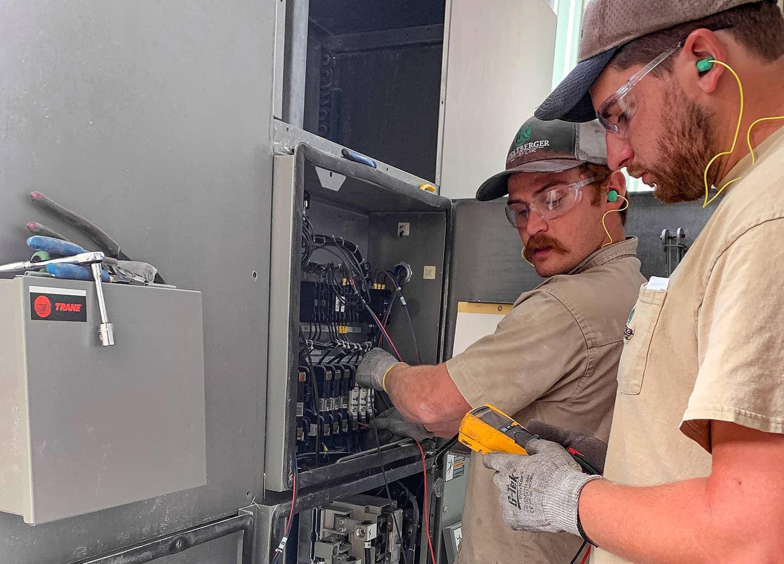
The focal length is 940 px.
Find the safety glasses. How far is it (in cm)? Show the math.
Pixel: (627, 100)
Edge pixels: (602, 125), (719, 26)
Size in pixels = sqrt((719 - 602)^2 + (125 - 26)^2) = 153 px
True size: about 19.0 cm
Depth = focal length * true size / size in pixels = 940 * 19.0 / 153 = 116.7 cm
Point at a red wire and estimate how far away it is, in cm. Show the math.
Pixel: (379, 324)
Edge pixels: (349, 275), (402, 361)
Size in pixels = sqrt((402 - 349)^2 + (361 - 275)^2) = 101 px
True size: about 18.6 cm
Depth = focal length * true size / size in pixels = 940 * 18.6 / 101 = 173.1 cm
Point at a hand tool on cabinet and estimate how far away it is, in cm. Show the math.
Pixel: (96, 237)
Edge pixels: (31, 200), (164, 283)
Size in pixels = sqrt((164 - 31)^2 + (283 - 200)^2) = 157 px
True size: about 18.1 cm
Depth = focal length * true size / size in pixels = 940 * 18.1 / 157 = 108.4 cm
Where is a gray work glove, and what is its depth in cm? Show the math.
Pixel: (539, 487)
Edge pixels: (488, 453), (581, 536)
Size in pixels = sqrt((581 - 488)^2 + (536 - 453)^2) = 125 px
True size: about 15.8 cm
Depth = focal length * true size / size in pixels = 940 * 15.8 / 125 = 118.8 cm
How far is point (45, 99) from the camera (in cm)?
104.4
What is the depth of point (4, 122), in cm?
101.4
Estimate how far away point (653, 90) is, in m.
1.103
